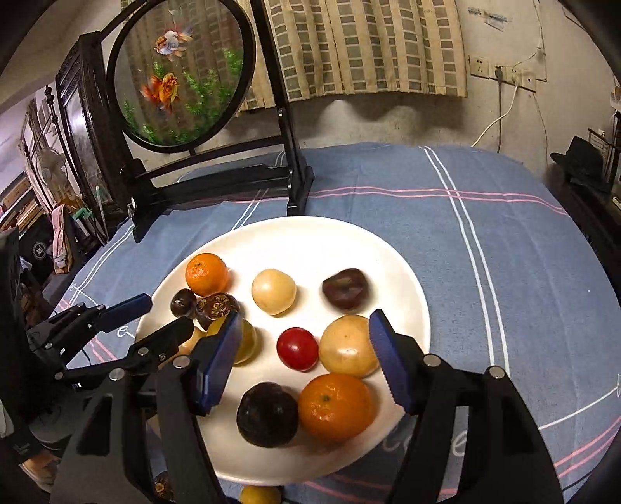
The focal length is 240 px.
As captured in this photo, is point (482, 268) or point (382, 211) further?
point (382, 211)

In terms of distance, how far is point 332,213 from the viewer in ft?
1.02

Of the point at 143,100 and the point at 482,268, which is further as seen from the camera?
the point at 143,100

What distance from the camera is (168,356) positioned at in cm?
11.8

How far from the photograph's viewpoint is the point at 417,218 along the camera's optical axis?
25.9cm

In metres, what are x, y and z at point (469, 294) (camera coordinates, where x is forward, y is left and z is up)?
(0.173, -0.142, -0.036)

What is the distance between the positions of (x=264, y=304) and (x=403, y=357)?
136 mm

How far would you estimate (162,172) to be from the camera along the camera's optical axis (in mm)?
372

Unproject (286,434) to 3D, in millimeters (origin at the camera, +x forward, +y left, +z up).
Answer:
(111, 12, -107)

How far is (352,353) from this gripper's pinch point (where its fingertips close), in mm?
40

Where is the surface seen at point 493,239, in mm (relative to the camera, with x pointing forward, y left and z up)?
(204, -205, 15)

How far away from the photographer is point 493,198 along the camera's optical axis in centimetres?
24.9

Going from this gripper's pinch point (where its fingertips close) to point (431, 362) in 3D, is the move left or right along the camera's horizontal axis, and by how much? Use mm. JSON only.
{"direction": "right", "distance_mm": 44}

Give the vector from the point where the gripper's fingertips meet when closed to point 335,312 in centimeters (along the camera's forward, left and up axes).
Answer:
(6.9, -2.3, -1.4)

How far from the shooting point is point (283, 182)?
0.35m

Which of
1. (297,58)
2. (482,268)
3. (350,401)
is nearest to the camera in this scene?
(350,401)

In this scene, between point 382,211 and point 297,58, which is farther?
point 297,58

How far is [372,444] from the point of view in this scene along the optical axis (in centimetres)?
9.5

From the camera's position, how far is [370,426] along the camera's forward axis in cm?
10.8

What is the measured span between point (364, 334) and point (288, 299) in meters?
0.08

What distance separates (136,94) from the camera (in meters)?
0.26

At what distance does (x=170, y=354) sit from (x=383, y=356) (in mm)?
123

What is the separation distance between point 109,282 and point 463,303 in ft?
1.61

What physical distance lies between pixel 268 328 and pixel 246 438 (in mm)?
100

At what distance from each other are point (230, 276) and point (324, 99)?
0.85 meters

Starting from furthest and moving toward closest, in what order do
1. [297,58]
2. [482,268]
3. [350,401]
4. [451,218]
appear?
[297,58] > [451,218] > [482,268] > [350,401]

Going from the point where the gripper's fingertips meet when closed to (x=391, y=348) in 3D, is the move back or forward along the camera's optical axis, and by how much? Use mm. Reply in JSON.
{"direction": "back", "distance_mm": 43}
